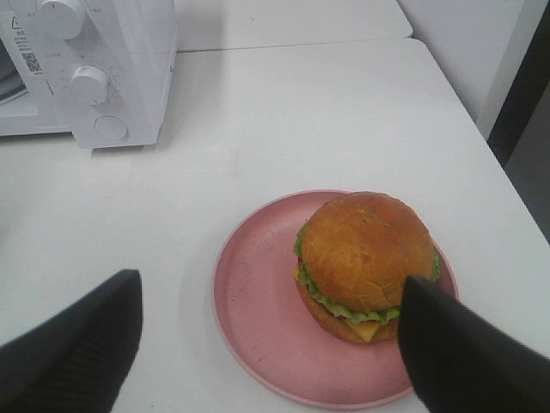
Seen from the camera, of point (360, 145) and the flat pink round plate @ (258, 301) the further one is point (360, 145).
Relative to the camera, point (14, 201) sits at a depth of 19.3in.
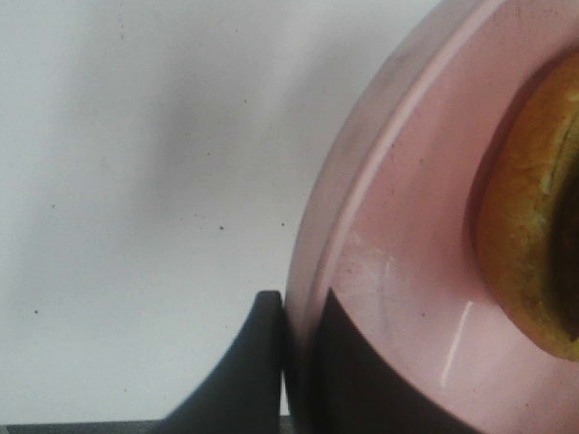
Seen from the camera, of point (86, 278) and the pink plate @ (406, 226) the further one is point (86, 278).
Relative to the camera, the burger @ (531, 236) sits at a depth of 5.1in.
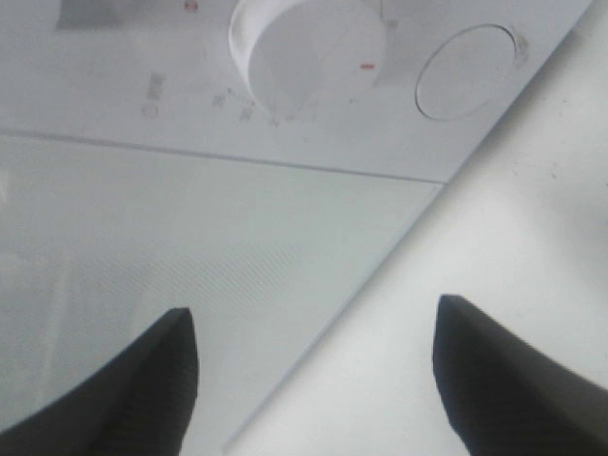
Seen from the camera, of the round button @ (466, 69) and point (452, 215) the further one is point (452, 215).
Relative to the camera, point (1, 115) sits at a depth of 4.7in.
